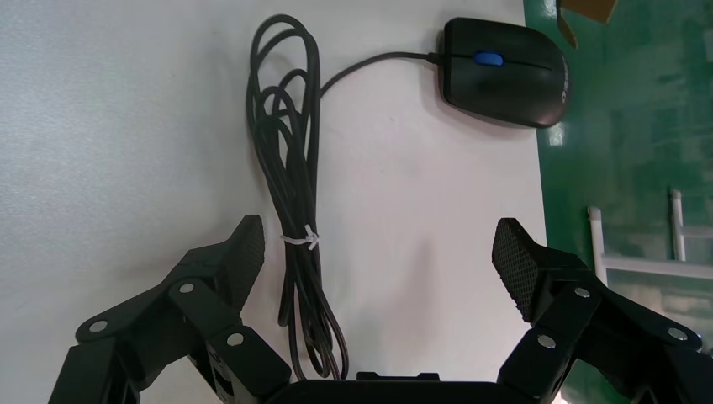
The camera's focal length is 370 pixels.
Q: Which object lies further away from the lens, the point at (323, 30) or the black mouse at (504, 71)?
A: The black mouse at (504, 71), I'd say.
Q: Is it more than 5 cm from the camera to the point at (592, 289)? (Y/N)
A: Y
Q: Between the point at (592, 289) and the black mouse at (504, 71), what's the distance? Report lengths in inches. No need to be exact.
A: Roughly 6 in in a straight line.
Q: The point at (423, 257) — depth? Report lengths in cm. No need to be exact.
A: Around 22 cm.
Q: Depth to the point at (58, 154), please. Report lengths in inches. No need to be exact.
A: Around 6 in.
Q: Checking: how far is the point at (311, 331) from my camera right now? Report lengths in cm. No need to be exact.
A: Looks like 17 cm.
